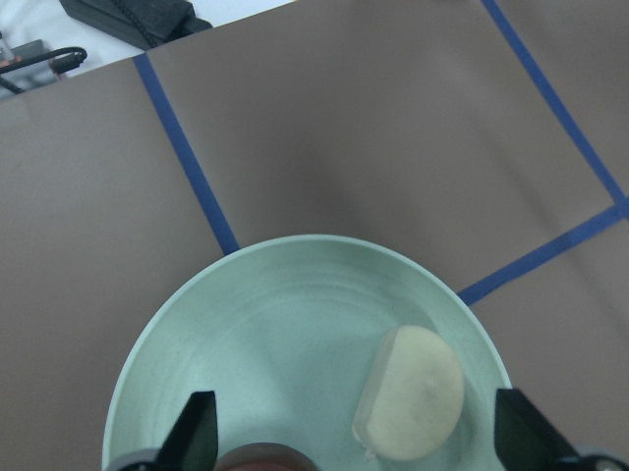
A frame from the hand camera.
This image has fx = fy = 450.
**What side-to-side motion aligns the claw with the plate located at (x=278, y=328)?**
left by 0.034 metres

